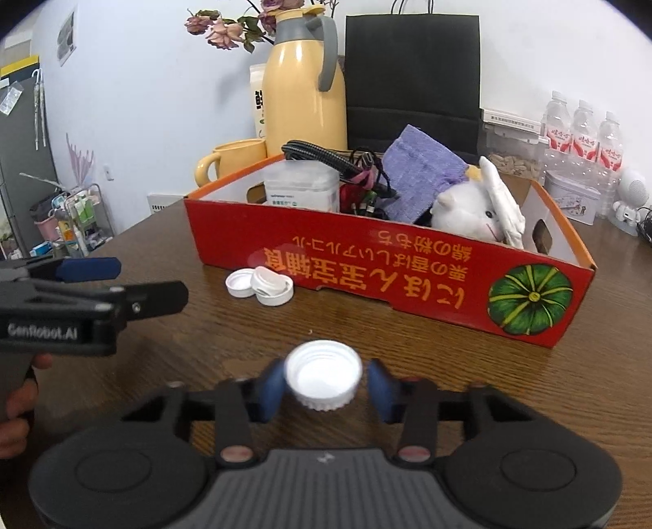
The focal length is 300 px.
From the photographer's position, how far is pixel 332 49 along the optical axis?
0.321 m

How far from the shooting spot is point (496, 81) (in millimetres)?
419

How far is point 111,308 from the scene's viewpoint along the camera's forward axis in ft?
0.345

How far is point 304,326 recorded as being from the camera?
0.694 ft

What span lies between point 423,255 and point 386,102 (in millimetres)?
436

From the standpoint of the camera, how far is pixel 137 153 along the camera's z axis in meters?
1.002

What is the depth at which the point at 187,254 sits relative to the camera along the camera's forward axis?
30.9cm

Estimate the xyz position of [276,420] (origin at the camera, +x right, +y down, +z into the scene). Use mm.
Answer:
(-28, 69, 153)

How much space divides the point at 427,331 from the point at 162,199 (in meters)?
1.230

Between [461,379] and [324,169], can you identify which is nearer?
[461,379]

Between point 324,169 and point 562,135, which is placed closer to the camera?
point 324,169

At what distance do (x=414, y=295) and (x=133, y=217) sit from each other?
5.040 feet

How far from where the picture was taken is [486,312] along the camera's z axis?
184 mm

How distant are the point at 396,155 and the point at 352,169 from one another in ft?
0.250

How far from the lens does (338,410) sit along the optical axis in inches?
6.16

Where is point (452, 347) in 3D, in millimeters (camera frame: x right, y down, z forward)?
(83, 35, 187)

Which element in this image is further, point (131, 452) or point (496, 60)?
point (496, 60)

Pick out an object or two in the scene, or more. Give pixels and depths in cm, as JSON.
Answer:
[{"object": "table", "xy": [448, 366], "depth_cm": 17.6}]
